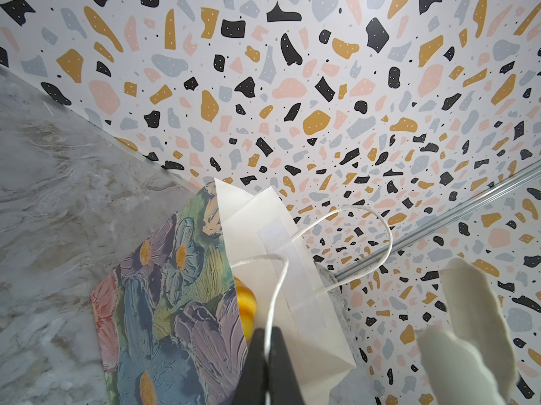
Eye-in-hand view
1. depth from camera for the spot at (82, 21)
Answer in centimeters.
38.4 cm
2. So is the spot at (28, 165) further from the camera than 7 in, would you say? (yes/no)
Yes
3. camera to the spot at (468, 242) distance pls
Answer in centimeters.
75.9 cm
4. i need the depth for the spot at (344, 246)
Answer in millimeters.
881 mm
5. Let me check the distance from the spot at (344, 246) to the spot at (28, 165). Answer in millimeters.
876 mm
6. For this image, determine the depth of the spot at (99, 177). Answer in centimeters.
41.8 cm
